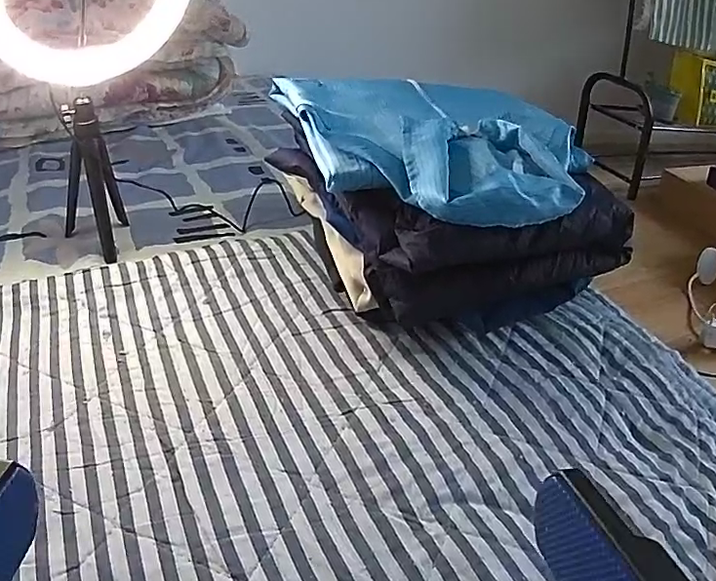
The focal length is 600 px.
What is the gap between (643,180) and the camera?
81.44 inches

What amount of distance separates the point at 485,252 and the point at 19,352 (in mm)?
453

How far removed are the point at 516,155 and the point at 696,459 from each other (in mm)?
345

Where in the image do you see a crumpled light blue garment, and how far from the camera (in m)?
(435, 147), 0.552 m

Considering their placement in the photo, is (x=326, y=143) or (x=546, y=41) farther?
(x=546, y=41)

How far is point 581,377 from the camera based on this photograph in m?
0.558

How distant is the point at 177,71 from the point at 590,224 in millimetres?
937

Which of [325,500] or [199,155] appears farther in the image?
[199,155]

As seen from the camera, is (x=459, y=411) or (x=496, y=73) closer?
(x=459, y=411)

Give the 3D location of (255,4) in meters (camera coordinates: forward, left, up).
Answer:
(1.518, 0.266, 0.800)

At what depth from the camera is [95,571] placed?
0.337 m

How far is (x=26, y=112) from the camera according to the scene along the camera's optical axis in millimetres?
1005

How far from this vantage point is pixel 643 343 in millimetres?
606

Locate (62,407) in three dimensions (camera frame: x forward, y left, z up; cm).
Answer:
(46.8, 25.4, -10.2)

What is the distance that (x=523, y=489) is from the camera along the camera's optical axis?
1.450 ft

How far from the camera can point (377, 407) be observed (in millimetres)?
508

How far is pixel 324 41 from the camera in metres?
1.676

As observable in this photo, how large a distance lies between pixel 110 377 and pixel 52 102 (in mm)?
781

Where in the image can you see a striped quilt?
(240, 464)
